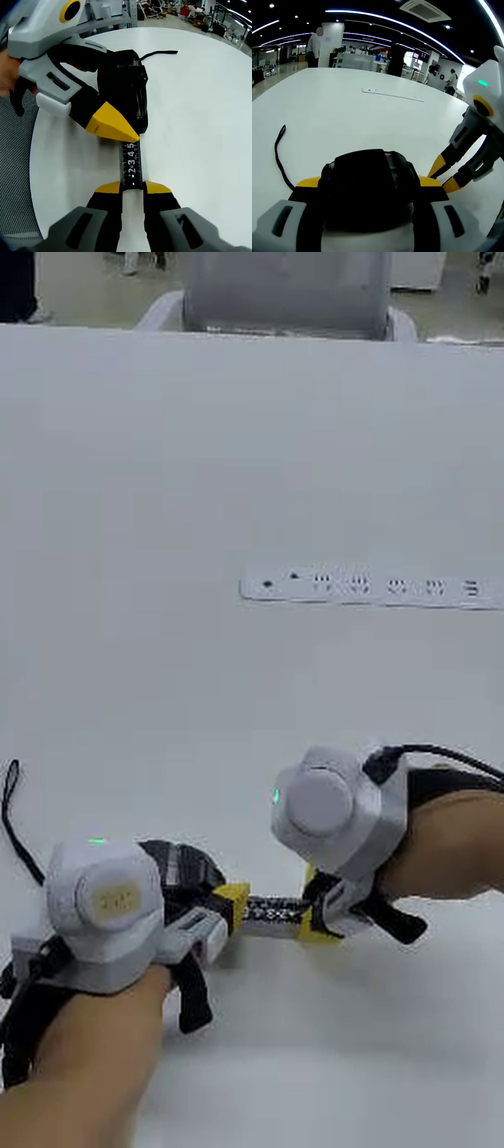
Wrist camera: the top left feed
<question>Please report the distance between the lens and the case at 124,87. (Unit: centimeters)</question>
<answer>8.9</answer>
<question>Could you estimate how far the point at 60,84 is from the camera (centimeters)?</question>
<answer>7.3</answer>
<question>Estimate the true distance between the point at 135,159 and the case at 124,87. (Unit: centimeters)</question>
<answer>7.5</answer>
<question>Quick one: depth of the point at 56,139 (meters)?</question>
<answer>0.160</answer>
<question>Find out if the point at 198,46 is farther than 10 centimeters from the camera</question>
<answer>yes</answer>
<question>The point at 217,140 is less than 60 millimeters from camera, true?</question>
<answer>no</answer>
